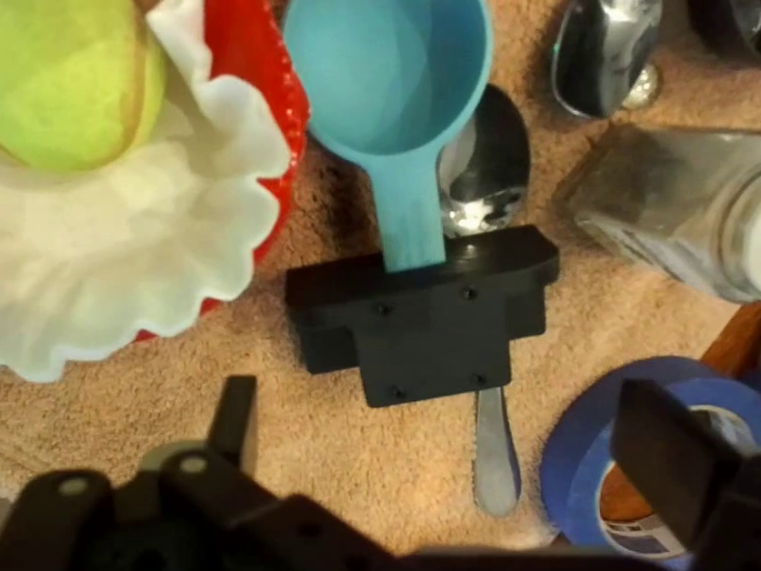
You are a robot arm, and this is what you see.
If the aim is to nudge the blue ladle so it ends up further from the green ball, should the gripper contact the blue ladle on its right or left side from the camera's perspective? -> Left
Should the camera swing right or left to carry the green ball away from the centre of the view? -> Right
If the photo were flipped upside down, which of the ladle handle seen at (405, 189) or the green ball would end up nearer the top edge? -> The ladle handle
